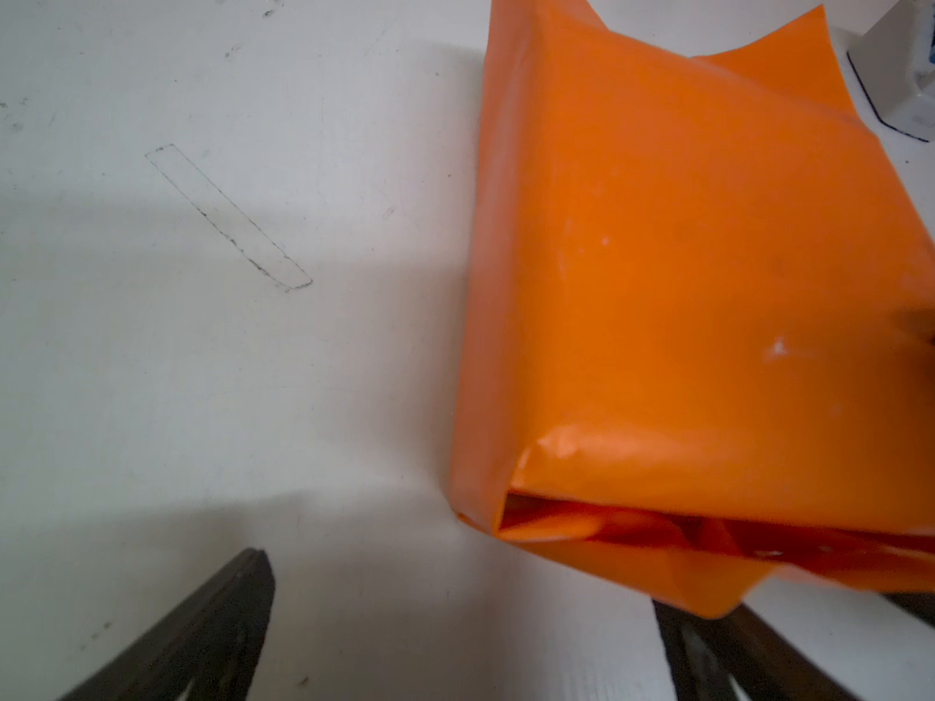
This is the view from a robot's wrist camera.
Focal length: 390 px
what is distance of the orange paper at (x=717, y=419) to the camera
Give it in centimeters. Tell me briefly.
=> The scene depth at the orange paper is 7.7 cm.
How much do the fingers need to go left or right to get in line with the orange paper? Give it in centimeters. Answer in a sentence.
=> With respect to the gripper tips, the lateral displacement of the orange paper is 5.0 cm right.
